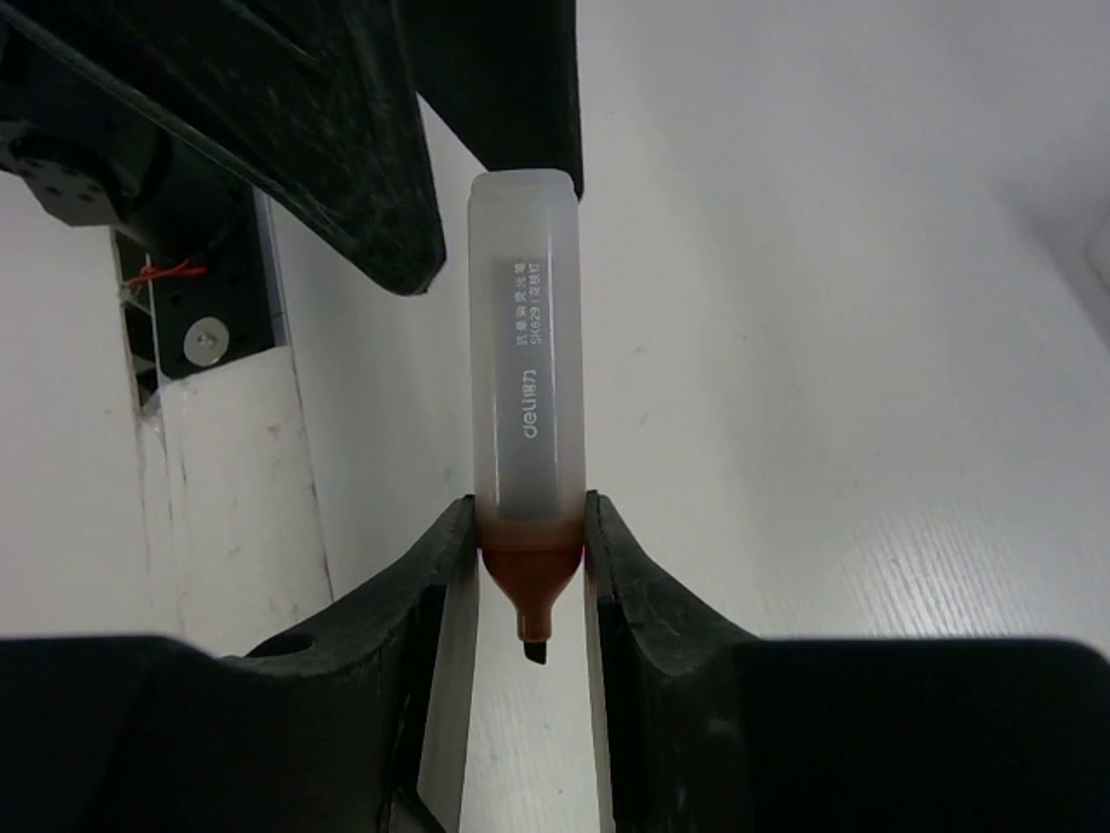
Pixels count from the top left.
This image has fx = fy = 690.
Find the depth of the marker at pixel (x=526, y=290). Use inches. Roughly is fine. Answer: 6
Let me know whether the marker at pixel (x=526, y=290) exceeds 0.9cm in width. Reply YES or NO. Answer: YES
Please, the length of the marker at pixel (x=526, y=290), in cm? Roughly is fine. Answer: 11
